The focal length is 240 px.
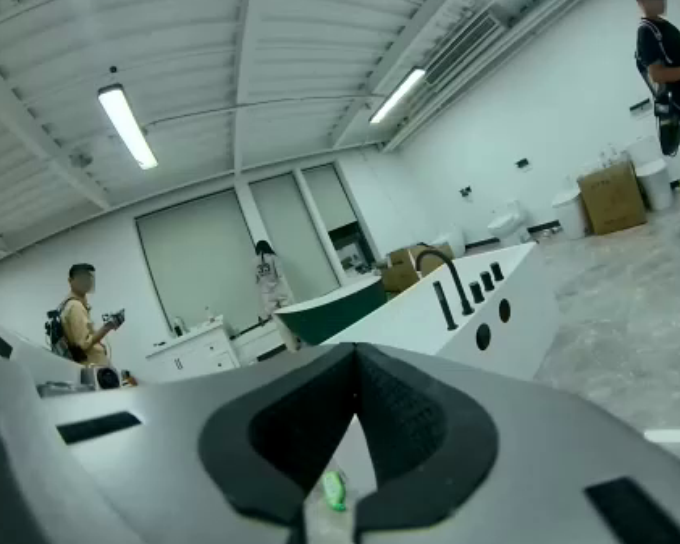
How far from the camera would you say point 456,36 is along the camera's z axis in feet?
5.759

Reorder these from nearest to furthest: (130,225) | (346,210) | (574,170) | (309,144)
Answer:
(574,170) < (130,225) < (309,144) < (346,210)

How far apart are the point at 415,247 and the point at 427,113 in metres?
2.321

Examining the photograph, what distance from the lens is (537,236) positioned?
2.947 meters

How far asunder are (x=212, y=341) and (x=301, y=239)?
6.646 ft

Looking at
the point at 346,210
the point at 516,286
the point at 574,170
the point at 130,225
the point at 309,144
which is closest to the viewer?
the point at 516,286

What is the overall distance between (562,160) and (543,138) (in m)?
0.412

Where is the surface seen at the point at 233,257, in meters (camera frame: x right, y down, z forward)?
(-1.603, -0.180, 3.539)

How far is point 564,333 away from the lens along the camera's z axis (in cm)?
116.3

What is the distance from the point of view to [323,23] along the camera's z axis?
145.6 centimetres

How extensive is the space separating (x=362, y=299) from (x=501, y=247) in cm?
256.3

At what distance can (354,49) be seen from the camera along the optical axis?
1895mm

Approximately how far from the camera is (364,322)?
1509 millimetres

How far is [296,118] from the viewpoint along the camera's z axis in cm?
290.4

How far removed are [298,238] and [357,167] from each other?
5.918 feet

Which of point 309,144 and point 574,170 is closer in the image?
point 574,170

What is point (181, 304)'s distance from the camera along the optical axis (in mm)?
3217

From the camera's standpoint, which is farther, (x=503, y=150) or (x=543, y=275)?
(x=503, y=150)

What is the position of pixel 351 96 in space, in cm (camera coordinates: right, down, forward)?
(12.0, -218.6, 252.4)

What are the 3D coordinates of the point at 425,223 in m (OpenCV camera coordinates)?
(1.771, -0.964, 4.755)

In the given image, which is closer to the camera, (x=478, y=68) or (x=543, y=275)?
(x=543, y=275)

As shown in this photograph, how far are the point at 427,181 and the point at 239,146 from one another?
11.588ft

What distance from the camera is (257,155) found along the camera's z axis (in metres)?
3.393
